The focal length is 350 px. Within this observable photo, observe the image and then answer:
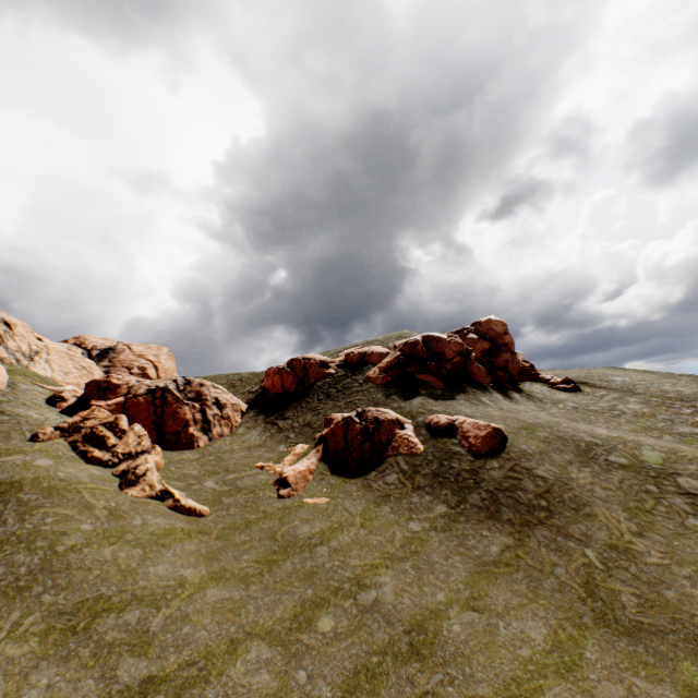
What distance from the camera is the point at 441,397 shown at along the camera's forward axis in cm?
2856

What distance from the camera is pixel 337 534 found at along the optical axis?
16.8 meters

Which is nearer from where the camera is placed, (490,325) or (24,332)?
(490,325)

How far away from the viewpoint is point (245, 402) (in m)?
36.5

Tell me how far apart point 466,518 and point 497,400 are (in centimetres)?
1577

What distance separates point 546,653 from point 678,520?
11.1m

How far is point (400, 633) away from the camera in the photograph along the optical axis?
11633 mm

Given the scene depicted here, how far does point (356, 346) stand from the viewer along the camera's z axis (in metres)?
40.2

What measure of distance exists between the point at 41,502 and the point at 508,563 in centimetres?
1997

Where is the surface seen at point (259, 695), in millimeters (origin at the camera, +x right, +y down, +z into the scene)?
(-2536, 9759, 9836)

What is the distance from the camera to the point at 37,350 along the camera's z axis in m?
46.4

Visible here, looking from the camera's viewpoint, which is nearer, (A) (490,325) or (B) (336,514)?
(B) (336,514)

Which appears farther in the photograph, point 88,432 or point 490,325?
point 490,325

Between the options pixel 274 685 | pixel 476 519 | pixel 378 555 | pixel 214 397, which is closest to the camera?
pixel 274 685

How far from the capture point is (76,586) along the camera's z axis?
12.2 meters

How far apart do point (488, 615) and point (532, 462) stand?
32.6 ft

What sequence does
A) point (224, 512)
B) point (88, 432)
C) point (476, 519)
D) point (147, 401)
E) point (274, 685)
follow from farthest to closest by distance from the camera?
point (147, 401), point (88, 432), point (224, 512), point (476, 519), point (274, 685)

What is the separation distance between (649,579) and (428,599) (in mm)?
8689

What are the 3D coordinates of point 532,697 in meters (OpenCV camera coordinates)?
(5.06, 9.59, 9.60)

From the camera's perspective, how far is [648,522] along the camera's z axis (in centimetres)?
1645

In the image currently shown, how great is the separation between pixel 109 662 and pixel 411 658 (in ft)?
29.5

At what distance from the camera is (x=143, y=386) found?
2853cm

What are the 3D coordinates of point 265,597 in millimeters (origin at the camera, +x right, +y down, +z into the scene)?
(-3160, 9398, 13219)
